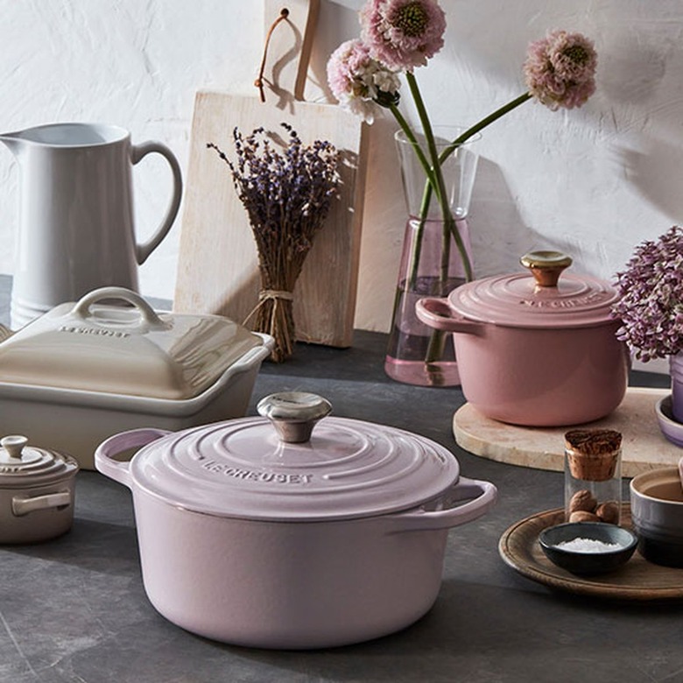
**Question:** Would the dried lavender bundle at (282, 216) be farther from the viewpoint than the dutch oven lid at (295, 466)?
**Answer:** yes

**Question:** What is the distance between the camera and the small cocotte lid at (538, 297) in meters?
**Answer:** 2.20

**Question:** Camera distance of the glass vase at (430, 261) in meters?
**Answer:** 2.41

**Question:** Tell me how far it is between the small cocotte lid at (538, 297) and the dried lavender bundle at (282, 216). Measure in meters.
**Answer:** 0.37

